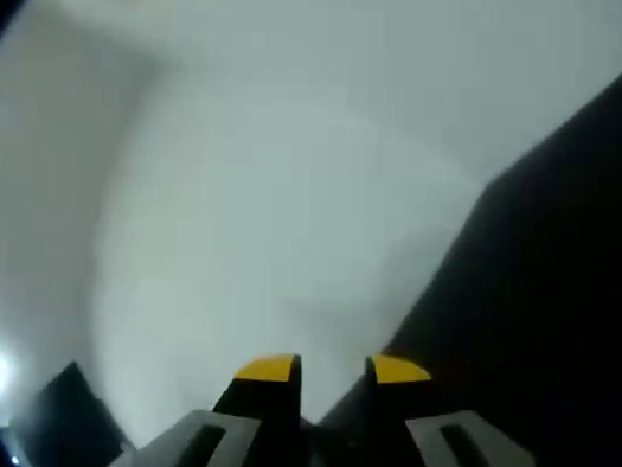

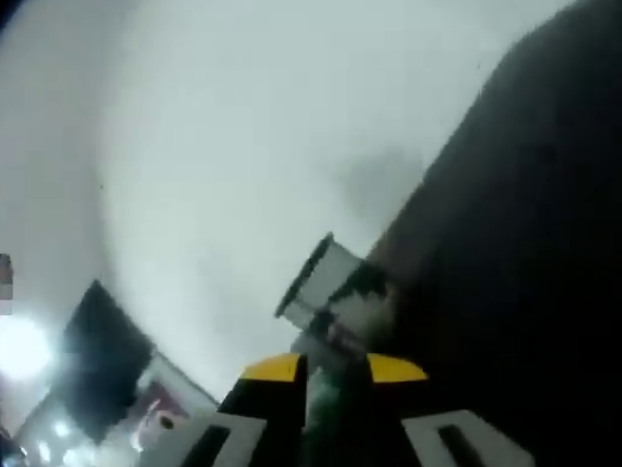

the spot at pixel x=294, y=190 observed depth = 0.671 meters
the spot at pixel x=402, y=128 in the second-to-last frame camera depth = 0.498 meters
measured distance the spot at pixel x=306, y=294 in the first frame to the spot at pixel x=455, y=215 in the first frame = 0.416 meters
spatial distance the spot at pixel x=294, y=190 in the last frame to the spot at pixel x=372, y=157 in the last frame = 0.228 meters
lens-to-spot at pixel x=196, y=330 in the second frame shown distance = 1.279 meters
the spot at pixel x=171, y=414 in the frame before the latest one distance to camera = 0.848 meters
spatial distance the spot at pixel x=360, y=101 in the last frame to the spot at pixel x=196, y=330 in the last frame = 1.398 meters
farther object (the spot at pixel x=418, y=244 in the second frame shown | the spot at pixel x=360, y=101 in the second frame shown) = the spot at pixel x=360, y=101 in the second frame shown
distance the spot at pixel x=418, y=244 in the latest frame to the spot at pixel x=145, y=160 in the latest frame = 1.033 meters
